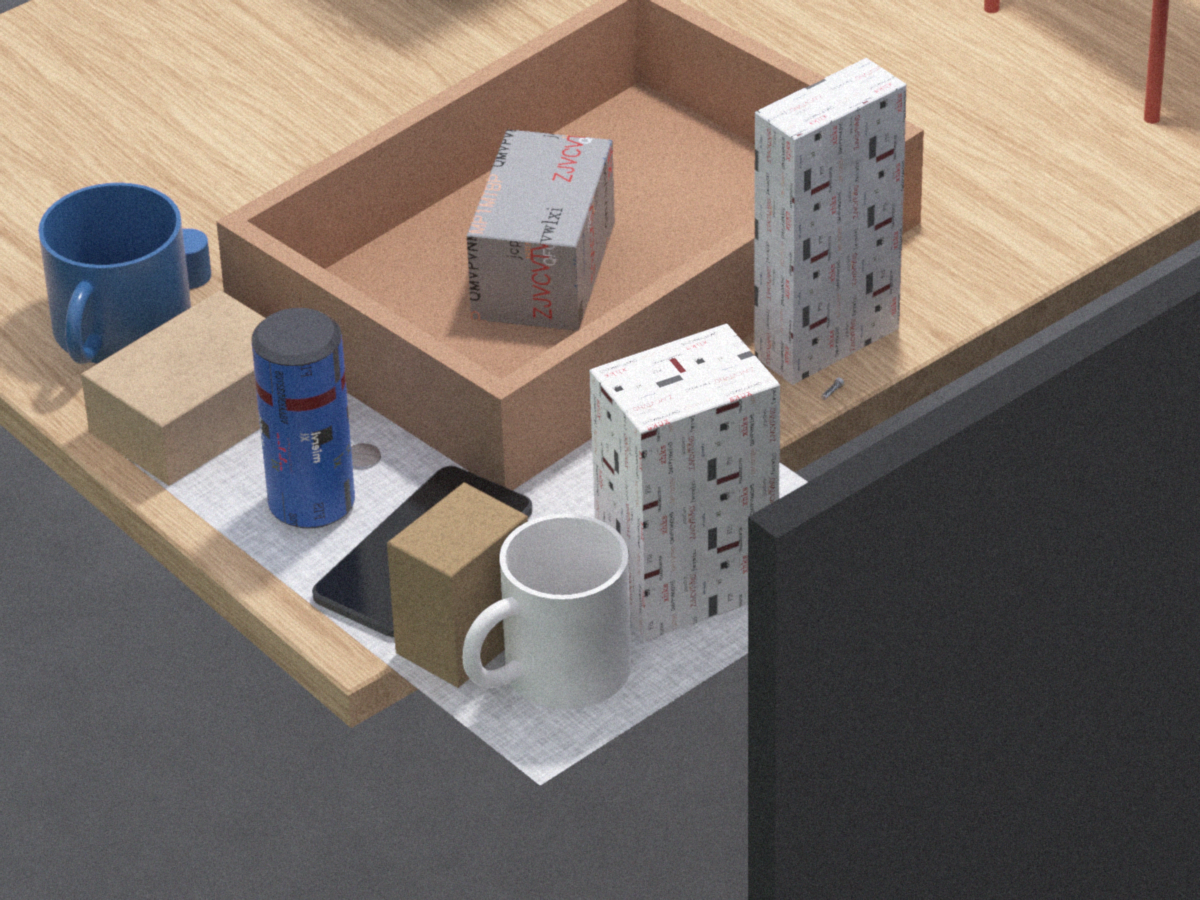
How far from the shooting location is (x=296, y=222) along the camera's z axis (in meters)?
2.567

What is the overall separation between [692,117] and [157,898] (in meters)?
1.033

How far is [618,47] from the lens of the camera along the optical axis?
2729 millimetres

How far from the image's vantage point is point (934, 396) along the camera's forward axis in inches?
154.77

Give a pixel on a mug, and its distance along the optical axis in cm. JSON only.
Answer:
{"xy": [112, 267], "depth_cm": 249.3}

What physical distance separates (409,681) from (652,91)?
60.3 centimetres

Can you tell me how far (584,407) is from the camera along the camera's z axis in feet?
8.052

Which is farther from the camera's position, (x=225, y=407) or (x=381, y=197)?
(x=381, y=197)

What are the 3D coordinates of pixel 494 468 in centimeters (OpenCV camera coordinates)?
(-6.4, 1.1, 243.0)

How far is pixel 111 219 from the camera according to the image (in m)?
2.577

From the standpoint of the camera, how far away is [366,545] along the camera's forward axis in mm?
2391

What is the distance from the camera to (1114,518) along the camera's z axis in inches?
79.52

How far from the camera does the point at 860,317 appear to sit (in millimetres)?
2519

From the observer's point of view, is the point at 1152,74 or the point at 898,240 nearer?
the point at 898,240

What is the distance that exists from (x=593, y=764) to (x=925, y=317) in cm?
107.4

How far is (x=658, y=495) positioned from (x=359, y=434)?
0.940 feet

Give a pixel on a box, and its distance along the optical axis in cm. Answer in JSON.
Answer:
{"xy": [449, 580], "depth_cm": 225.2}

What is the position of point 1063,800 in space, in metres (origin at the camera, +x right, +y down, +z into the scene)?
(0.246, 0.186, 2.128)

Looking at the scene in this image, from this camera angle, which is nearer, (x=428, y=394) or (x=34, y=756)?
(x=428, y=394)
